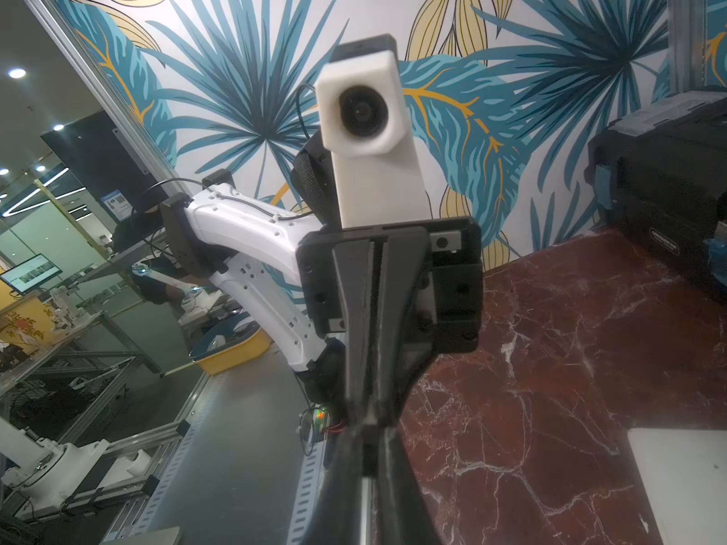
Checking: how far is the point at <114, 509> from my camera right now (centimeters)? The depth is 68.8 cm.
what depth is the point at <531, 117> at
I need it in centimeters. Around 61.1 cm.
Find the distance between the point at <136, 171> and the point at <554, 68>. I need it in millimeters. Around 943 mm.
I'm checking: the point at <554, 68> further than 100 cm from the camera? nope
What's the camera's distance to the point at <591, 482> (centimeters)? About 34.2 cm.
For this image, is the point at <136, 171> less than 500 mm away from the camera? nope
